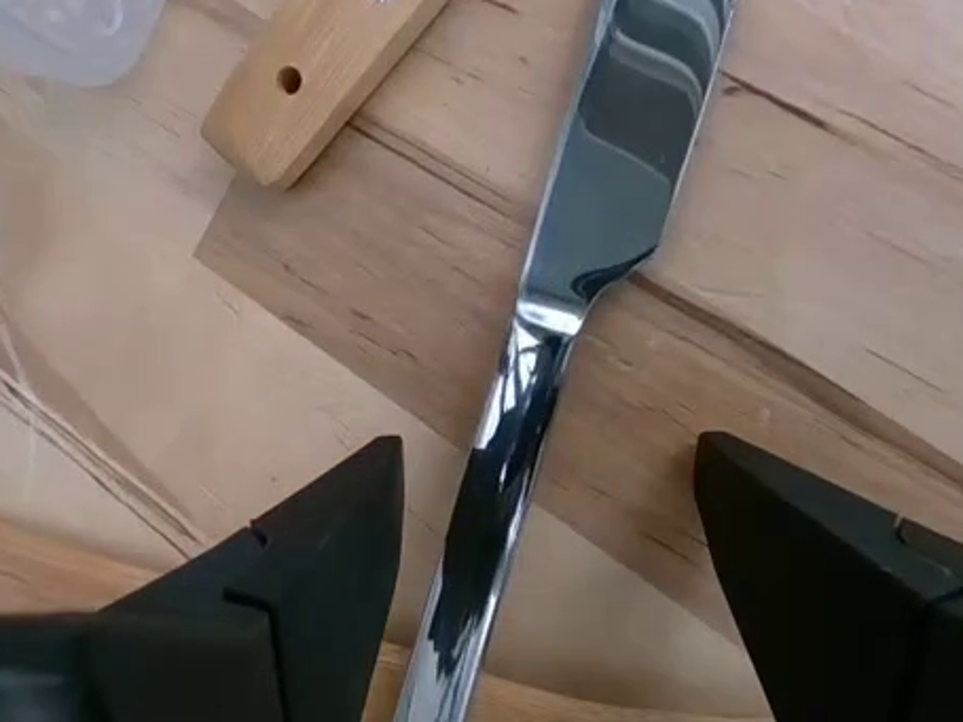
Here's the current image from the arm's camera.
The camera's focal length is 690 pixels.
Q1. Suppose the silver knife @ (627,136) and the wooden spatula @ (326,51) swapped spots. In the image, which side of the wooden spatula @ (326,51) would the silver knife @ (627,136) then be on: left or right?
A1. left

Q2. Would a person facing the camera need to reach to their right to get the wooden spatula @ (326,51)?
A2. yes

